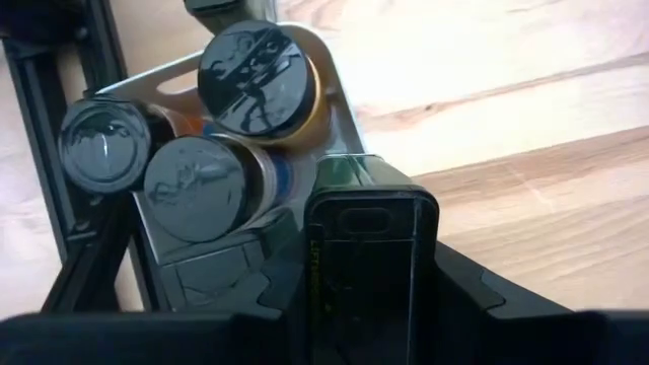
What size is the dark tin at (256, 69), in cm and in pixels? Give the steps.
True size ≈ 4.5 cm
Edge pixels: (256, 20), (256, 136)
Size in pixels = 136 − 20 = 116 px
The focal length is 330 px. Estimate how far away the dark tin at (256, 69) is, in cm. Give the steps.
Distance from the camera = focal length × true size / size in pixels = 330 × 4.5 / 116 = 12.8 cm
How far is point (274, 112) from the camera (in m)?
0.127
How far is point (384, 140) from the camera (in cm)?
23.5
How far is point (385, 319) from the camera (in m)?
0.078
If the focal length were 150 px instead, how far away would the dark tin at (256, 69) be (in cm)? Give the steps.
Distance from the camera = focal length × true size / size in pixels = 150 × 4.5 / 116 = 5.8 cm
